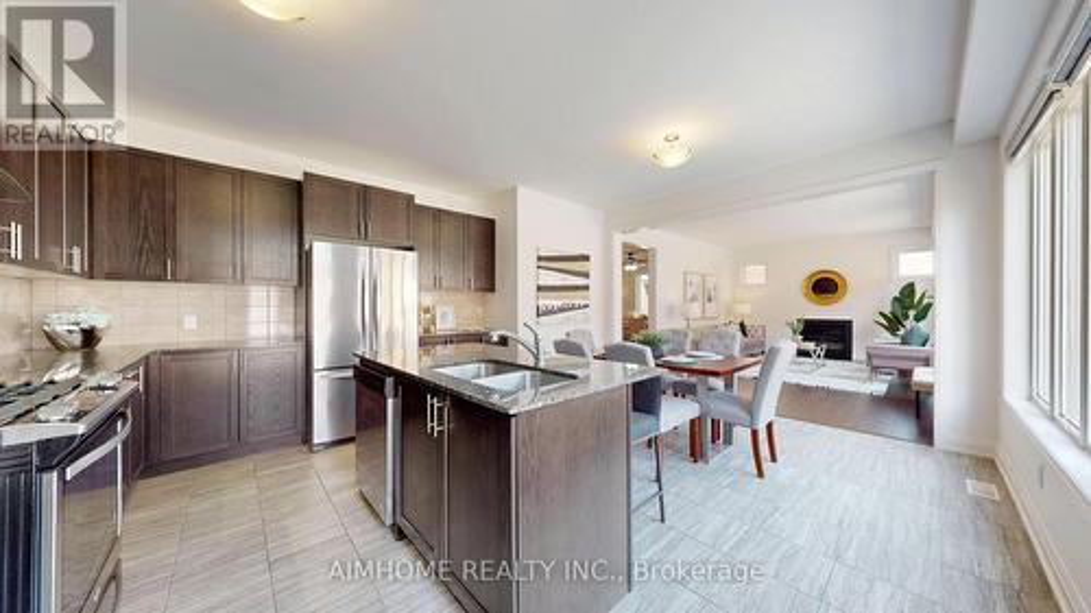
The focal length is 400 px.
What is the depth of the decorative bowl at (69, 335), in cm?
244.7
